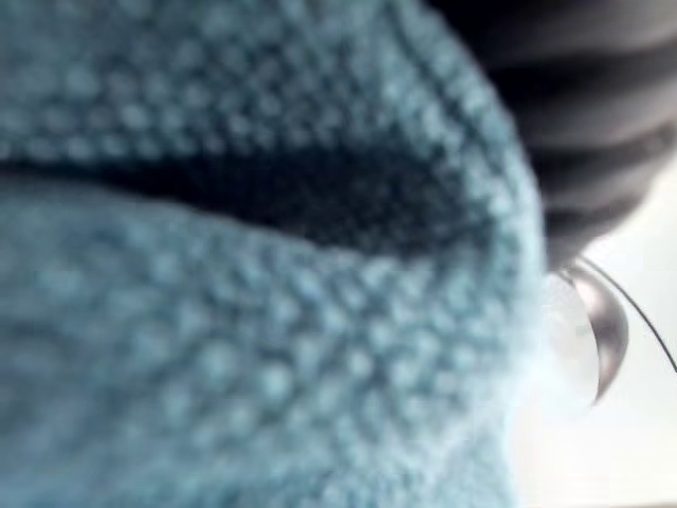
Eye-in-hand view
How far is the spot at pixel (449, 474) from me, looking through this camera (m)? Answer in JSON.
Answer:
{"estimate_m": 0.053}
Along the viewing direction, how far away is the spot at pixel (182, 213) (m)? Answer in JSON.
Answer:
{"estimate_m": 0.041}
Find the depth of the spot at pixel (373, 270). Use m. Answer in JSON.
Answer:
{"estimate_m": 0.046}
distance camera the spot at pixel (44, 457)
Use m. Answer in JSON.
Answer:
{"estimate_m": 0.044}
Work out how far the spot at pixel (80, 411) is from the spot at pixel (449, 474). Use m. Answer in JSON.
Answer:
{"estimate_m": 0.057}
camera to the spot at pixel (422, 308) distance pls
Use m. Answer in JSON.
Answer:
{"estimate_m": 0.082}
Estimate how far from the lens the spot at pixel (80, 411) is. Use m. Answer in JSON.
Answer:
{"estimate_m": 0.046}
